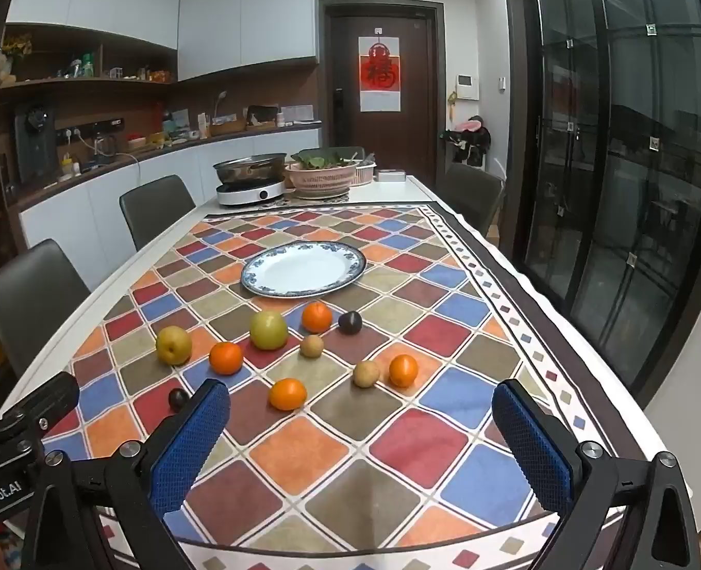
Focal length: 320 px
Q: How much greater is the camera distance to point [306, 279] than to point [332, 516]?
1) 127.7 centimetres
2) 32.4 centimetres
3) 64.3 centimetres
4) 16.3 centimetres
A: 2) 32.4 centimetres
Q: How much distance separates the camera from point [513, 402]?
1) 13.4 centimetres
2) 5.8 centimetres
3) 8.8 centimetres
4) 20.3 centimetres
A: 3) 8.8 centimetres
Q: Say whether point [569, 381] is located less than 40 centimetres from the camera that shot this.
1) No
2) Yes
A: 2) Yes
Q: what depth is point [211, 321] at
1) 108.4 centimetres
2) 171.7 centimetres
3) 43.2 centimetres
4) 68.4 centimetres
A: 3) 43.2 centimetres
